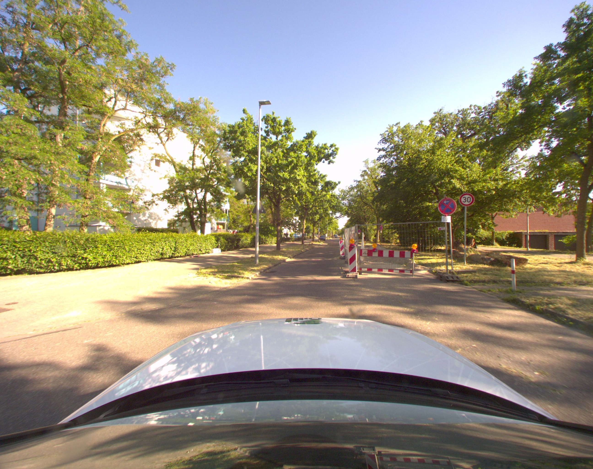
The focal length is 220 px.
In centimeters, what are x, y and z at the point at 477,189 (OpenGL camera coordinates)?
(1172, 284, -1474)

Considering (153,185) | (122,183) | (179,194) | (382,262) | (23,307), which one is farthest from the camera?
(153,185)

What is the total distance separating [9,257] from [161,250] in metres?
5.16

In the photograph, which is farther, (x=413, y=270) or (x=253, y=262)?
(x=253, y=262)

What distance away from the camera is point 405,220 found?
21149mm

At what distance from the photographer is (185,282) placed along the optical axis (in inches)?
302

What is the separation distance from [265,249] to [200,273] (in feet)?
44.9

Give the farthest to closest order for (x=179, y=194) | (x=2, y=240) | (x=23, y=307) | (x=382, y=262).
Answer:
(x=179, y=194) → (x=382, y=262) → (x=2, y=240) → (x=23, y=307)

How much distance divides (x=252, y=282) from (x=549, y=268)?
39.2 ft

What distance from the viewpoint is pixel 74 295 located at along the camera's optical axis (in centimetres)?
587

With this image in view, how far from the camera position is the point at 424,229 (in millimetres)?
20109

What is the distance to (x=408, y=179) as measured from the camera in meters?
15.4

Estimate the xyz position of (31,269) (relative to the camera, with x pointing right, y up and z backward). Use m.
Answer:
(-9.83, -1.32, -8.10)

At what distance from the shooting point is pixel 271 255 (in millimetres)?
16589

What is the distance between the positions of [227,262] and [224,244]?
7031 mm

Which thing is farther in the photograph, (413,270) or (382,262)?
(382,262)

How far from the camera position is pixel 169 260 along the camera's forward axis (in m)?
12.5

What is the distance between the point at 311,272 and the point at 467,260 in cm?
799

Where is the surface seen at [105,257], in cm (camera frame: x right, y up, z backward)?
(-833, -102, -949)

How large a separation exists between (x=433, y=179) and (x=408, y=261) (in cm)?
573

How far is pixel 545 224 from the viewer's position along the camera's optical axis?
32.3m

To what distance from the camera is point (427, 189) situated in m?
15.8

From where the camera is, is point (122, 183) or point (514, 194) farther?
point (122, 183)
